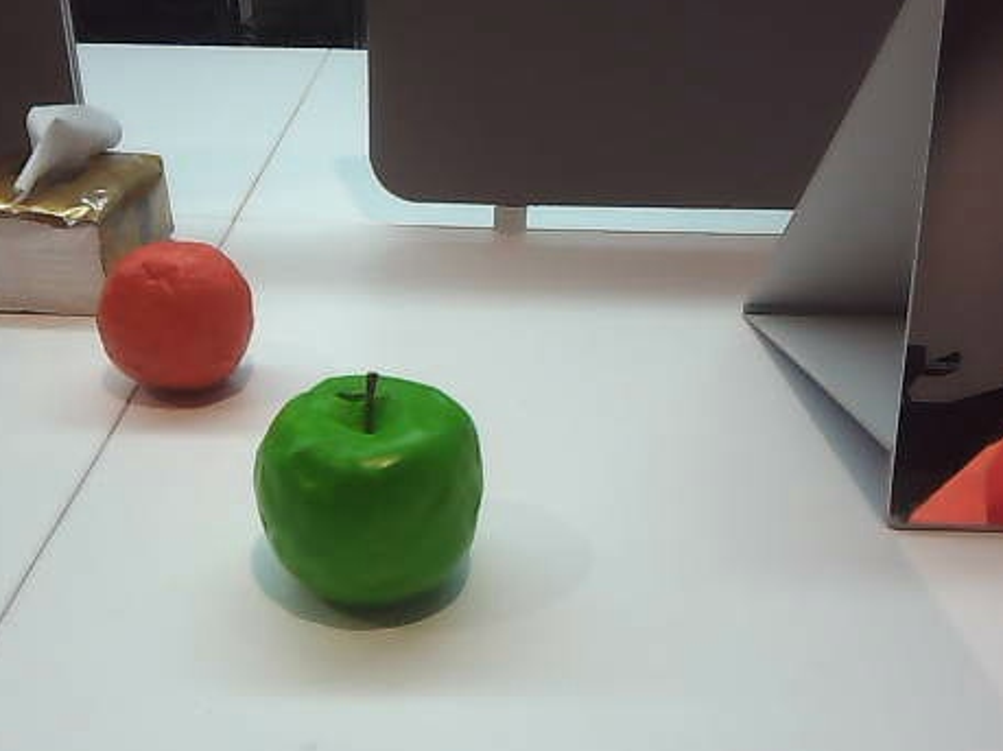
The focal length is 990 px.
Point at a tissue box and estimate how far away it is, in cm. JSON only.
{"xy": [38, 254], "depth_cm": 54.9}
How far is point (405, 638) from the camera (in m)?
0.338
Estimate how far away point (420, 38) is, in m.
0.643
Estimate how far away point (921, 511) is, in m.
0.396
